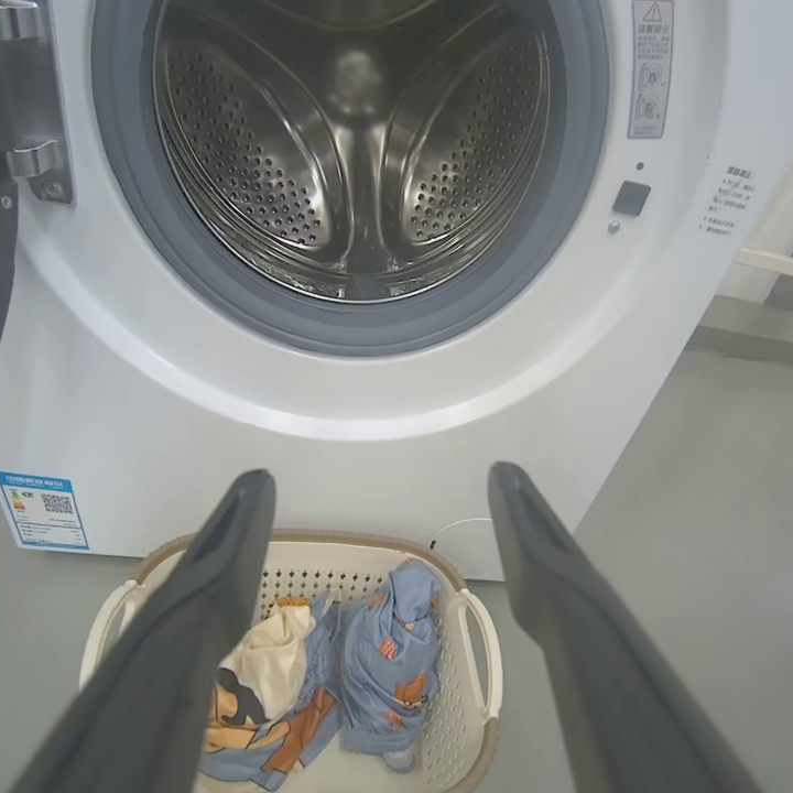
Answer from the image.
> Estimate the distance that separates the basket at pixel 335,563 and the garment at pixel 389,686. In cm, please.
Looks like 11.5 centimetres.
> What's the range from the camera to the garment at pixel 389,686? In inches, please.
17.1 inches from the camera.
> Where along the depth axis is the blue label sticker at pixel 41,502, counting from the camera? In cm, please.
Approximately 49.8 centimetres.
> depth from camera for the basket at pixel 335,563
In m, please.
It's roughly 0.502 metres from the lens.
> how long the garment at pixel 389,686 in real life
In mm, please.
I'd guess 144 millimetres.
